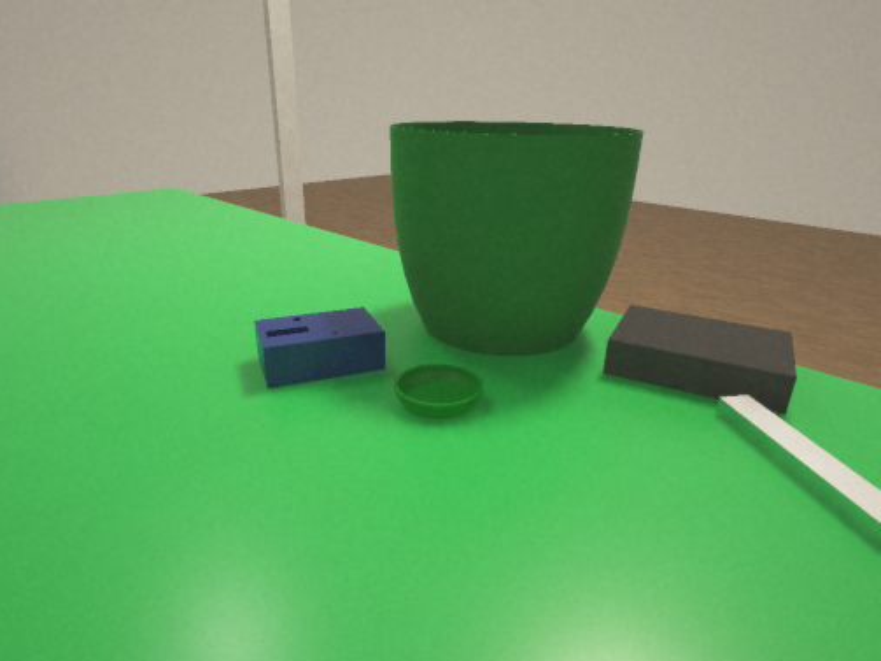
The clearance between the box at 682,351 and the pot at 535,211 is 25 millimetres.
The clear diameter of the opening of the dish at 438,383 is 59 millimetres.
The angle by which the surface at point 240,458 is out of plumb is 90 deg.
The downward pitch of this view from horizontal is 23 deg.
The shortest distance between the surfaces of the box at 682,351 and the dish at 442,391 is 109 millimetres.
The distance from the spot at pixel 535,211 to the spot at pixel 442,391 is 148 millimetres.
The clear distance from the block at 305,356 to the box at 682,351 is 176 millimetres.
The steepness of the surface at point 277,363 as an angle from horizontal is 90 deg.
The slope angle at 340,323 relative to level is 0 deg.
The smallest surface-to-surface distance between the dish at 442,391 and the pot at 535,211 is 47 millimetres.
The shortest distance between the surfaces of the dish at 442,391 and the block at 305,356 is 31 millimetres.
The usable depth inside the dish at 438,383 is 11 millimetres.
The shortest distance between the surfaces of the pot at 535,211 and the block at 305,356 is 46 millimetres.
